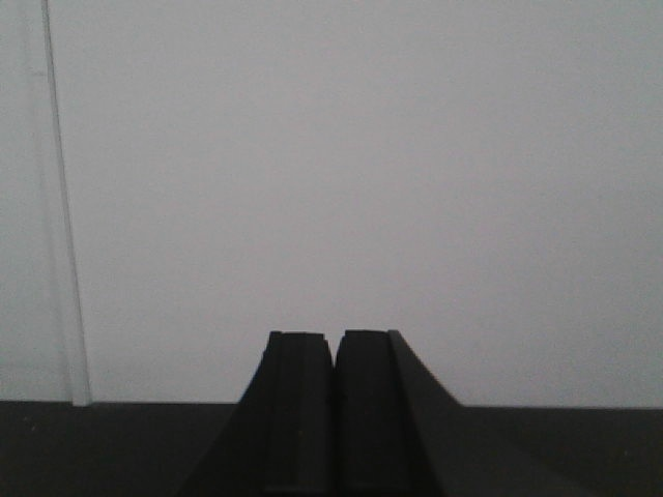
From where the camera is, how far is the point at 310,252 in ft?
2.681

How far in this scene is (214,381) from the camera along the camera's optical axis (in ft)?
2.850

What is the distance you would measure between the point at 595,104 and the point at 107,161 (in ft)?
2.447

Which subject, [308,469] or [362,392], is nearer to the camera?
[308,469]

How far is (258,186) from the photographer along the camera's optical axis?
31.48 inches

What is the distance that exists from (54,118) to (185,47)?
0.756ft

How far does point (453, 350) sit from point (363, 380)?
0.792 metres

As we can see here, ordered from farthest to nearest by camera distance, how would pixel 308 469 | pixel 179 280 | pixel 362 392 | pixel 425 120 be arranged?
1. pixel 179 280
2. pixel 425 120
3. pixel 362 392
4. pixel 308 469

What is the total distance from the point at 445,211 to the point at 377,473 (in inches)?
29.54

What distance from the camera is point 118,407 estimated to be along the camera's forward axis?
2.787 feet

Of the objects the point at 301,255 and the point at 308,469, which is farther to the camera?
the point at 301,255

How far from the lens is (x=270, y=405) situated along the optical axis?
0.085 m

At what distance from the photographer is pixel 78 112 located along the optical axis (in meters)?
0.782

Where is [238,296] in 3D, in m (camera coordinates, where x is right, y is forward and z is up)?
(-0.152, 0.835, -0.105)

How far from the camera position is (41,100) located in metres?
0.776

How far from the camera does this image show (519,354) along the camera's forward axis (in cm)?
84.3

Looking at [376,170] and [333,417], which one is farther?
[376,170]

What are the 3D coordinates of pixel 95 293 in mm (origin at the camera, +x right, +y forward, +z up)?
(-386, 839, -100)

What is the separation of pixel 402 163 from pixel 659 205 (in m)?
0.399

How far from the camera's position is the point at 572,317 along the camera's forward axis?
2.718 ft

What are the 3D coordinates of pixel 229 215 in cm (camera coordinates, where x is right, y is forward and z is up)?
(-16.2, 80.9, 2.6)

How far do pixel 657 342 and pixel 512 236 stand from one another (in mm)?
299

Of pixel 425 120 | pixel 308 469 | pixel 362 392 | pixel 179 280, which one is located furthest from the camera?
pixel 179 280
